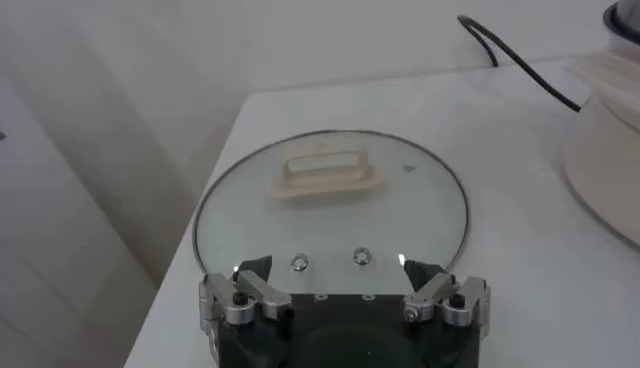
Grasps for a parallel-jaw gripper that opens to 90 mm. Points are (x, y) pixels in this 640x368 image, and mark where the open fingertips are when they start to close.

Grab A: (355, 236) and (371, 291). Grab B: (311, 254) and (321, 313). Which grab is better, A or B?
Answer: A

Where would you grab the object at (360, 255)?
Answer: [[355, 237], [370, 290]]

